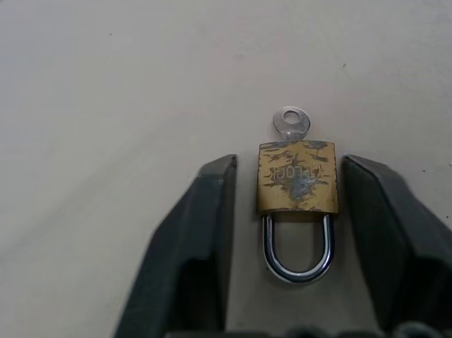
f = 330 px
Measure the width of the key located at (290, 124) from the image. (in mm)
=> 12 mm
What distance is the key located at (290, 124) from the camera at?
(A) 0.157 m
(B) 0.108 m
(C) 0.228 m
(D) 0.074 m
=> B
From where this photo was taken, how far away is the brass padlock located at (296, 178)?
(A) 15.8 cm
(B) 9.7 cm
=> B
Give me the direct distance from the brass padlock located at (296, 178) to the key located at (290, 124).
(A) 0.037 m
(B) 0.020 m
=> B
